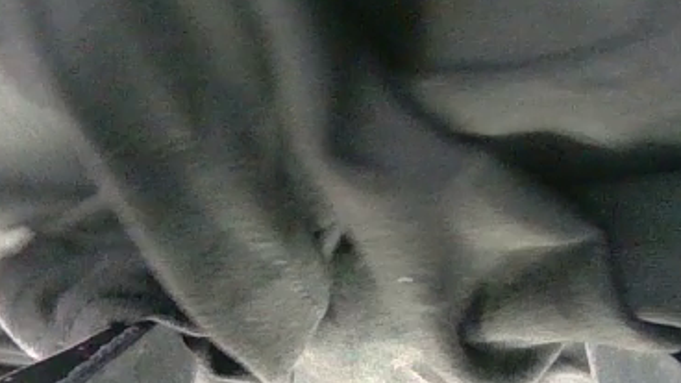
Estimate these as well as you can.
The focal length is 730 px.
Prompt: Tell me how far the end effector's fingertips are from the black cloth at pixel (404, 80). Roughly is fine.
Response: 3 inches

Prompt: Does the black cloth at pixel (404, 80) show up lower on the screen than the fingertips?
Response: no

